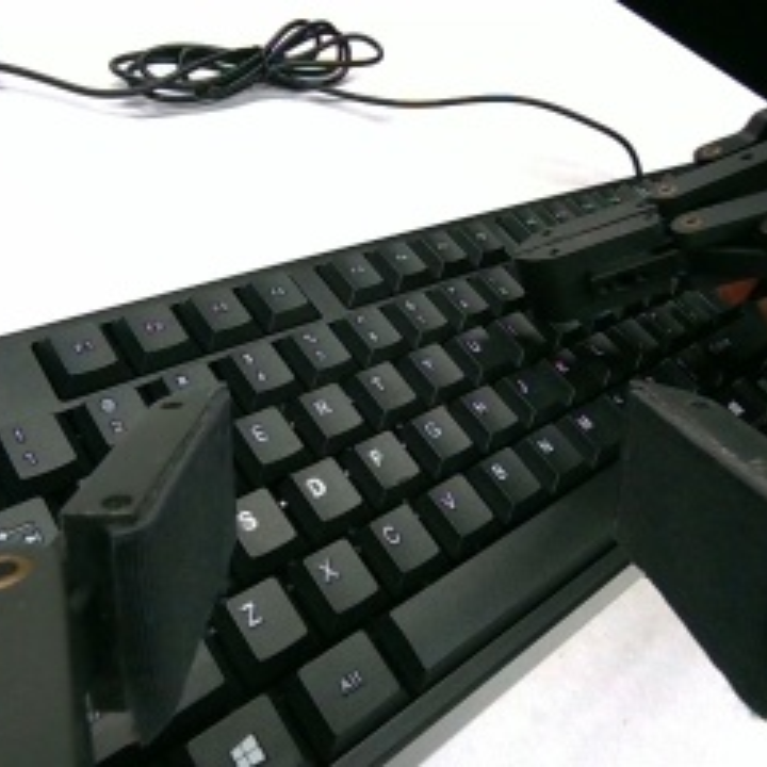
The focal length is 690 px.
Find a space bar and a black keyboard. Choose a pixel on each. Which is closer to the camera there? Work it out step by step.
Space bar: pixel (452, 618), depth: about 15.1 cm
Black keyboard: pixel (426, 426), depth: about 18.0 cm
Depths: 15.1 < 18.0
Answer: space bar
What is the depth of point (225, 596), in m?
0.145
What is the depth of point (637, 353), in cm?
23.0
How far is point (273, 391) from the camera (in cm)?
17.3
